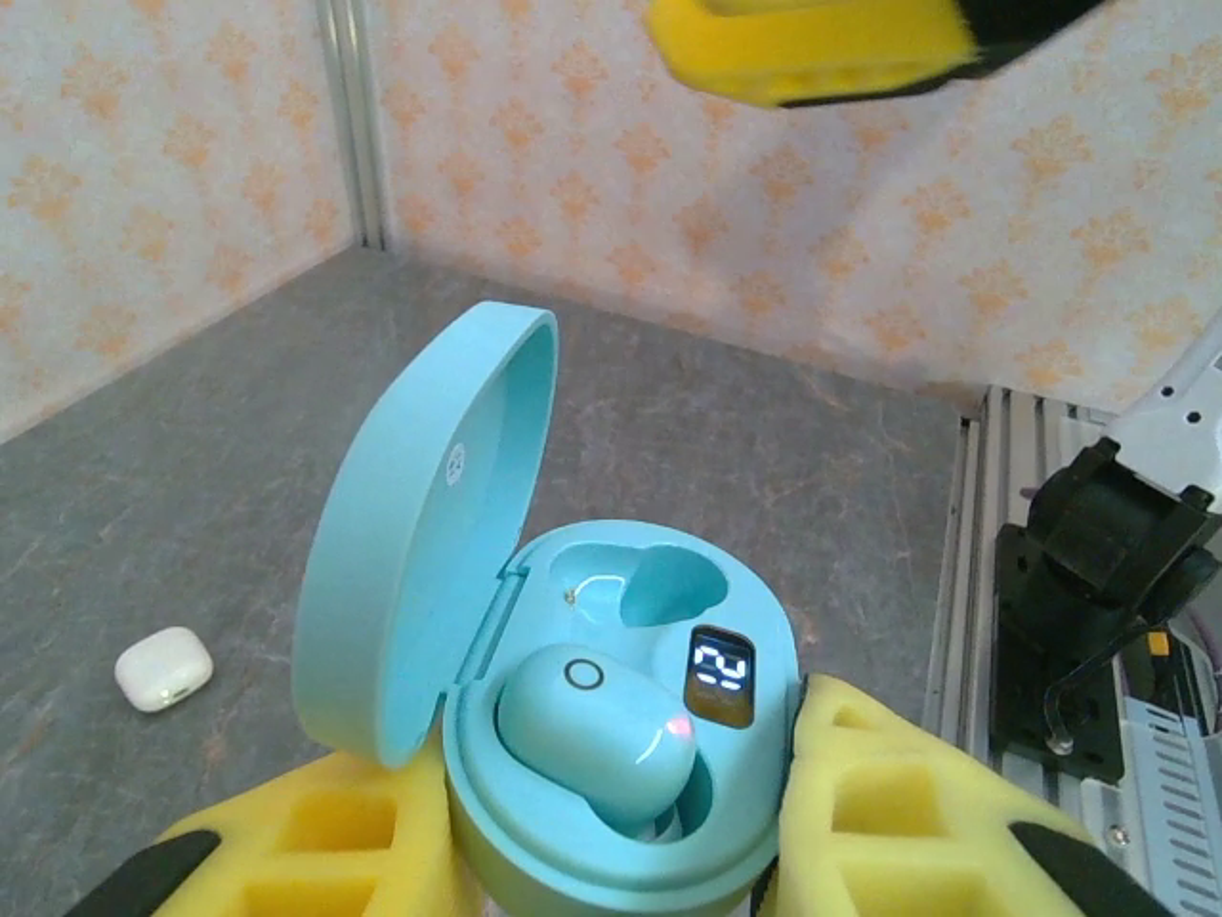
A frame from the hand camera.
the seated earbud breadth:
1.3 centimetres
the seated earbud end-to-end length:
2.0 centimetres
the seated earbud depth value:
7.1 centimetres
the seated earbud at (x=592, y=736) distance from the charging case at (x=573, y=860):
1.1 centimetres
